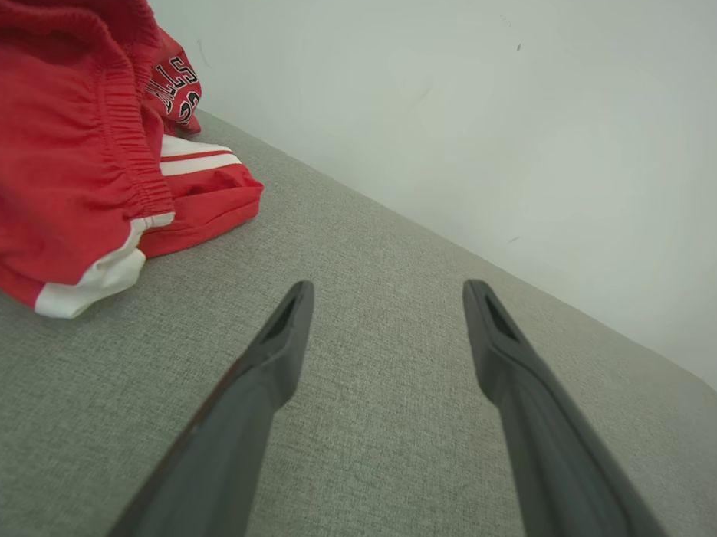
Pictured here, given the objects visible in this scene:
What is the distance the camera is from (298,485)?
0.555 ft

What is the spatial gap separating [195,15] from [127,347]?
1.642 ft

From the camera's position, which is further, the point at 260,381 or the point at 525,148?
the point at 525,148

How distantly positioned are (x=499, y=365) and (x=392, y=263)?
25.1 cm

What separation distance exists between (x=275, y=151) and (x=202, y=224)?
0.21 meters

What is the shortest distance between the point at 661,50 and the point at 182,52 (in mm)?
575

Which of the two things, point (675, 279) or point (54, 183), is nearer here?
point (54, 183)

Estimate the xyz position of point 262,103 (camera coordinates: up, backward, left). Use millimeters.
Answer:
(239, -540, 139)

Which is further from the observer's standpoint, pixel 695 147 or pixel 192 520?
pixel 695 147

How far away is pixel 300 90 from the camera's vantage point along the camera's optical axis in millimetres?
526

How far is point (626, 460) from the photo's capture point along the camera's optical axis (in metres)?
0.28

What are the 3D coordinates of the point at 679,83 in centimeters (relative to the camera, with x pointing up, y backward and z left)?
(25.5, -46.6, -44.1)

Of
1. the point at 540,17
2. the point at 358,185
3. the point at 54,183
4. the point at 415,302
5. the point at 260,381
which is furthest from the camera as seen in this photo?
the point at 358,185

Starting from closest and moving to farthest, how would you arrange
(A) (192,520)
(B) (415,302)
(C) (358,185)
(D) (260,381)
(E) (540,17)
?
1. (A) (192,520)
2. (D) (260,381)
3. (B) (415,302)
4. (E) (540,17)
5. (C) (358,185)

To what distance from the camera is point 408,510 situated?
181mm

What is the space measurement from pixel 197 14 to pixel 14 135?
0.46 m

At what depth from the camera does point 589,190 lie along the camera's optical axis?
0.56 metres

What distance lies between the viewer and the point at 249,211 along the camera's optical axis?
0.871ft

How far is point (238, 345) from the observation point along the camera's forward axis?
0.20m

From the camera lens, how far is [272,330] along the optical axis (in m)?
0.09

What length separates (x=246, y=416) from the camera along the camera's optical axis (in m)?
0.07

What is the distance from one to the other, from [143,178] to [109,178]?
0.048ft

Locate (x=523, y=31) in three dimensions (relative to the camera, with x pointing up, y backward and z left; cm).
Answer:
(31.0, -45.8, -21.3)
